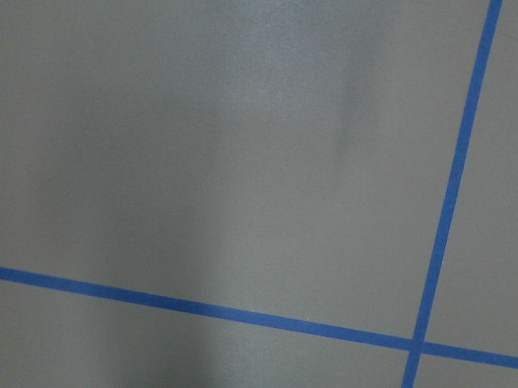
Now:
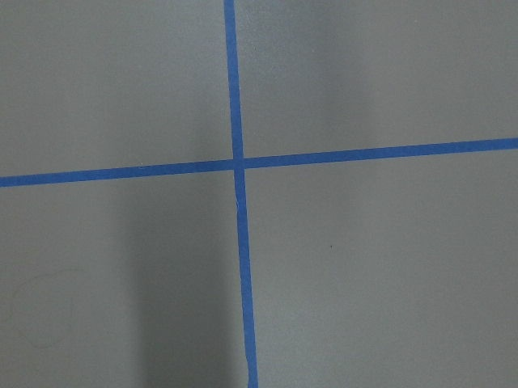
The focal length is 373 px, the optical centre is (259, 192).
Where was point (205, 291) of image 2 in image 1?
out of view
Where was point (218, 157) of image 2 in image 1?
[396, 333]
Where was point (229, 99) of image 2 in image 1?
[428, 271]
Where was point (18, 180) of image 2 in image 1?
[148, 298]
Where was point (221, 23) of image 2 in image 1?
[446, 177]
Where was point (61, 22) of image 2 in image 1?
[252, 115]
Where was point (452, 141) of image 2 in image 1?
out of view
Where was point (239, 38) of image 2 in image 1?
[460, 202]
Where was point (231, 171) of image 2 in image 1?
[406, 352]
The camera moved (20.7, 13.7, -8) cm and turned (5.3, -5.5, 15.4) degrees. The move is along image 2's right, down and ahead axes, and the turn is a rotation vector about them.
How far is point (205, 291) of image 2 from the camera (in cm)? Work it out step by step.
Same point in image 1: out of view, so can't triangulate
Depth ≈ 35.6 cm
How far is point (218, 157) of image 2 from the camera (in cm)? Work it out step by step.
Same point in image 1: (396, 333)
Lens distortion: small
With the camera's turn undone = (396, 333) rotated by (-5.3, 5.5, -15.4) degrees = (485, 331)
Shift in x = 485 - 218 = 267 px
Pixels from centre = 485 - 259 = 226 px
Depth = (focal length × move right - pixels from centre × move ahead) / shift = (373 × 20.7 - 226 × (-8)) / 267 = (7721.1 - (-1808)) / 267 = 9529.1 / 267 = 35.7 cm
